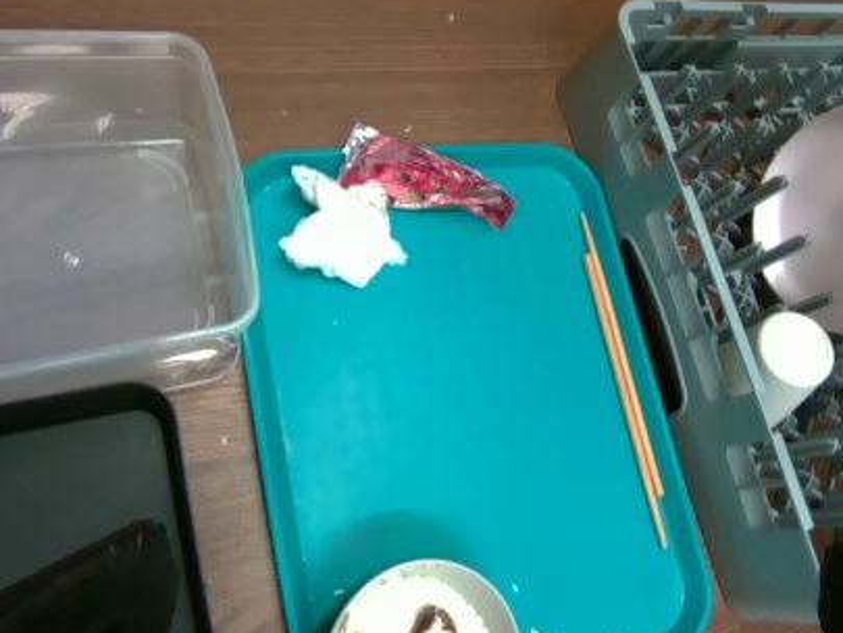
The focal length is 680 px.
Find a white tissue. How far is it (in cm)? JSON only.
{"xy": [340, 242], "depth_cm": 46.9}
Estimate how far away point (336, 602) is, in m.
0.43
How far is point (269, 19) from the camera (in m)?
0.54
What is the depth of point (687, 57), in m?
0.62
